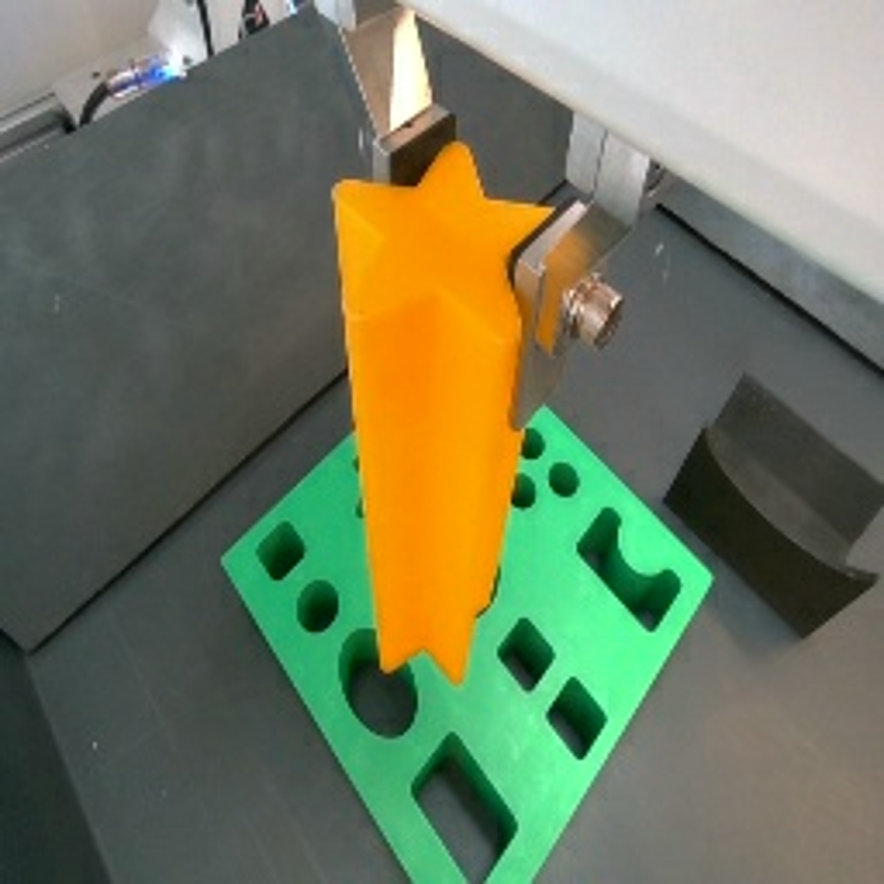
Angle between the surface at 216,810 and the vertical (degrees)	90
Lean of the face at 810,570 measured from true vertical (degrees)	0
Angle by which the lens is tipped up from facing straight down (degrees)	35
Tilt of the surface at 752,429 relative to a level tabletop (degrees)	58
